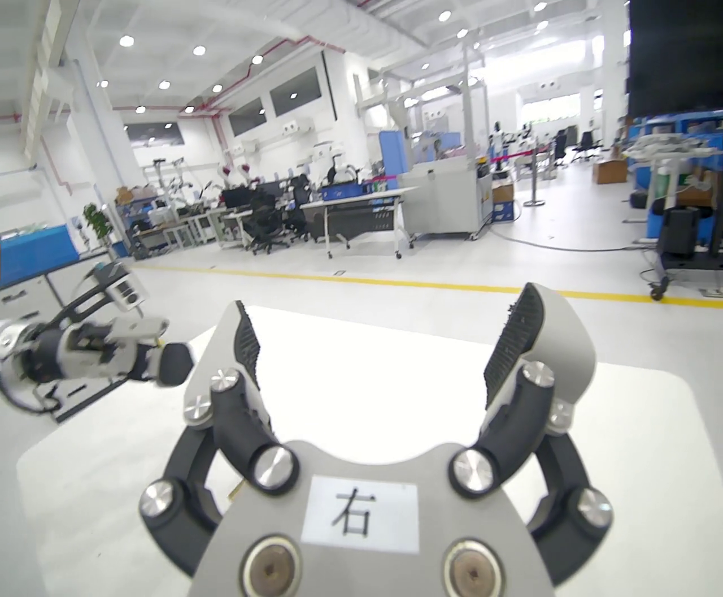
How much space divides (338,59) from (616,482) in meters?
7.515

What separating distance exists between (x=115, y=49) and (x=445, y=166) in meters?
5.464

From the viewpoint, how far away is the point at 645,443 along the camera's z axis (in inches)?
11.31

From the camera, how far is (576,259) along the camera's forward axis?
2.208 meters

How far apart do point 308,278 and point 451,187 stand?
6.505 feet

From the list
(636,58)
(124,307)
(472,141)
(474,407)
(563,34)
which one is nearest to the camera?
(124,307)

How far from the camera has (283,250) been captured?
4616mm

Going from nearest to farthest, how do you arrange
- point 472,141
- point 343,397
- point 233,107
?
1. point 343,397
2. point 472,141
3. point 233,107

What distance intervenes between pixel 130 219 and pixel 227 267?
2593 mm

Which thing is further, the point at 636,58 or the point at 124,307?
the point at 636,58

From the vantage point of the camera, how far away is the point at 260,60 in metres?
5.488

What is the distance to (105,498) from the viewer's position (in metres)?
0.348

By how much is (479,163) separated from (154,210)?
19.489ft

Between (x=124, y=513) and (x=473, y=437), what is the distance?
19.35 inches

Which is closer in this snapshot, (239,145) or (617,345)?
(617,345)

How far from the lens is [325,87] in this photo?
5.888 meters

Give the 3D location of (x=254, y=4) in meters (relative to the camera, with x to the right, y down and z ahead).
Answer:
(-1.677, -4.052, 3.444)

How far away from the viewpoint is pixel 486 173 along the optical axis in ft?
11.180

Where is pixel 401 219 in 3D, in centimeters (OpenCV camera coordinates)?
(43.3, -96.5, 373.4)

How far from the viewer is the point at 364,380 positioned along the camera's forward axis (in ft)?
1.541

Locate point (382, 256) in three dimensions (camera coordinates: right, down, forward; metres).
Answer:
(0.150, -0.389, 3.290)

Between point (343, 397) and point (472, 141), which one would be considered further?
point (472, 141)

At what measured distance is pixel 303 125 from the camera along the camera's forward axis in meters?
6.082
